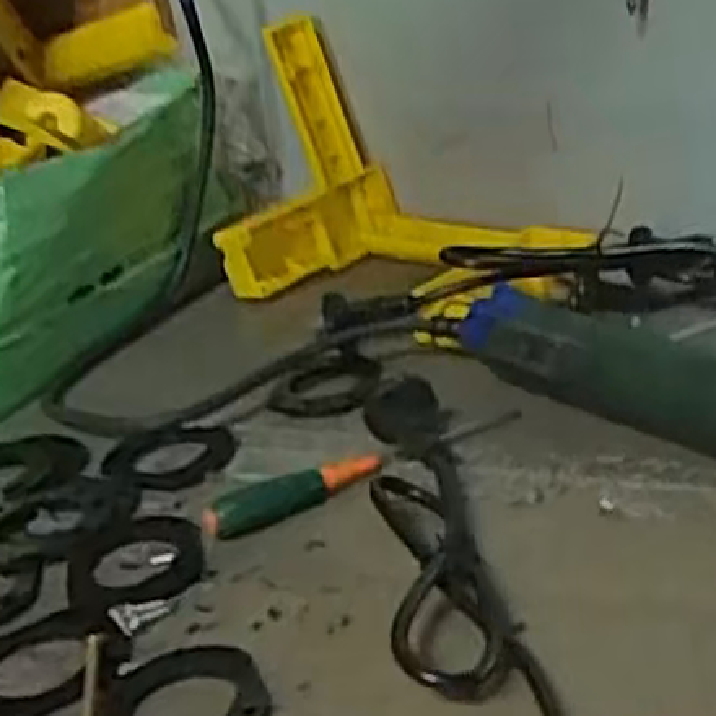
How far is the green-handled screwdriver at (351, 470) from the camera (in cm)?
52.1
